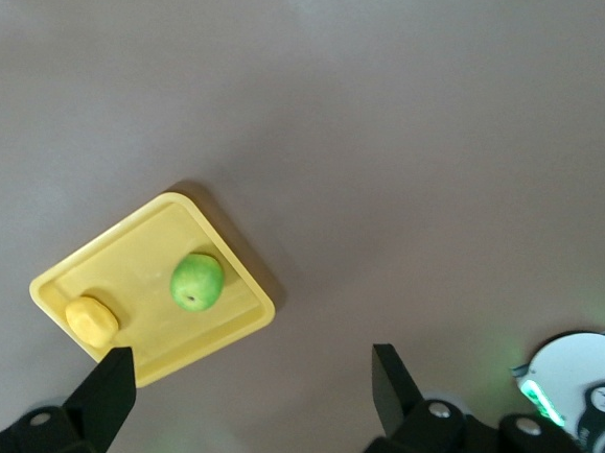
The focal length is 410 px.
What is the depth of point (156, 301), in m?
0.677
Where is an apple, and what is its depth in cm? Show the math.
Position in the image: (198, 278)
Edge pixels: (197, 254), (197, 310)
Size in the image = 310 - 254 = 56 px
Actual size ~ 8.2 cm
Distance = focal length * actual size / size in the image = 410 * 8.2 / 56 = 60.0 cm
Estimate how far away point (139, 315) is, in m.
0.692
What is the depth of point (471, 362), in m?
0.693
